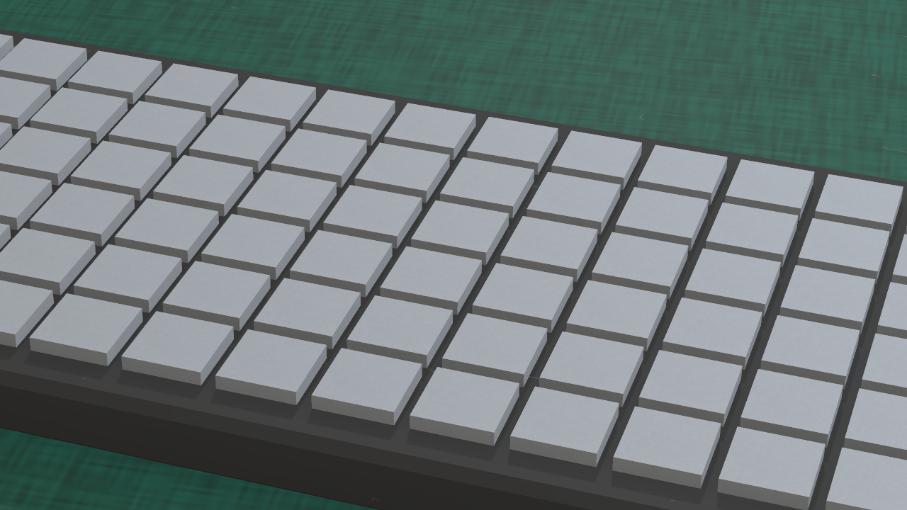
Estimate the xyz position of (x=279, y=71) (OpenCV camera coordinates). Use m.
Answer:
(-0.043, -0.045, 0.561)

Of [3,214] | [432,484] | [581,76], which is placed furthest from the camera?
[581,76]

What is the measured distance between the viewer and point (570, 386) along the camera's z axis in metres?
0.424

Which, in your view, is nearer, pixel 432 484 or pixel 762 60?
pixel 432 484

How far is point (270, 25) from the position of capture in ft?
1.909

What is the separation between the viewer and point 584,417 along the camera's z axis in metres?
0.414

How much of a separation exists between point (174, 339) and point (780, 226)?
12.8 centimetres

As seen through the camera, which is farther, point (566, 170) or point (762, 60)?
point (762, 60)

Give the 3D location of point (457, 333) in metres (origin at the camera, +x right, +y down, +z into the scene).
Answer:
(0.001, 0.015, 0.436)

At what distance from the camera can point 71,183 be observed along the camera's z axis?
19.08 inches

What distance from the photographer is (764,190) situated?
19.02 inches

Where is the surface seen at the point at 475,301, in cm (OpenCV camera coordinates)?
(0.4, 0.9, 44.6)

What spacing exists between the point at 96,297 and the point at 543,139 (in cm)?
10.9

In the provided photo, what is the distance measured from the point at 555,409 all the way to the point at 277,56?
181mm

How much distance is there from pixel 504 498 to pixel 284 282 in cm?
7.3

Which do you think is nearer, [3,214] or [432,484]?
[432,484]

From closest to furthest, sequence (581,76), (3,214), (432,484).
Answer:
(432,484)
(3,214)
(581,76)

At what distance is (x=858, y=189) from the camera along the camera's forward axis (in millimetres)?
484

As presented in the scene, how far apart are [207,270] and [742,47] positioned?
0.593 ft

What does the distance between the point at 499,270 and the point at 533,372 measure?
31 mm

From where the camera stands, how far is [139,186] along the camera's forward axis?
48.1 cm

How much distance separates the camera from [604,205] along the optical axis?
477 mm

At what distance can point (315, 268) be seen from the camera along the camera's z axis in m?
0.455
